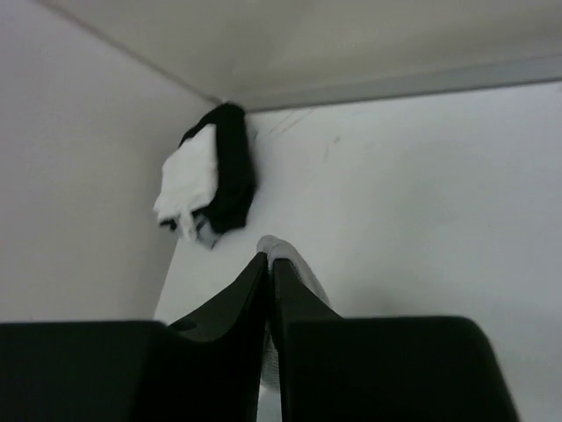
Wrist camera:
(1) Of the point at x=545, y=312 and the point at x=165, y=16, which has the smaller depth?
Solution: The point at x=545, y=312
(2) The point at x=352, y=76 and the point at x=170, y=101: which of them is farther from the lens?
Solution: The point at x=170, y=101
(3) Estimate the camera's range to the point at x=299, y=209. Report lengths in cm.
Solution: 42.8 centimetres
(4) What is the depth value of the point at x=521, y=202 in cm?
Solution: 26.5 centimetres
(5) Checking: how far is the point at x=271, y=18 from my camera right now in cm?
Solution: 34.5 centimetres
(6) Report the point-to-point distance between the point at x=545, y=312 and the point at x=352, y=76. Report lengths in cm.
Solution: 30.3 centimetres
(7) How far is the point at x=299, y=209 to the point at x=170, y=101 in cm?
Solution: 37.0 centimetres
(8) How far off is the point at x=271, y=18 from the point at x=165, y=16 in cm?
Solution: 14.3 centimetres
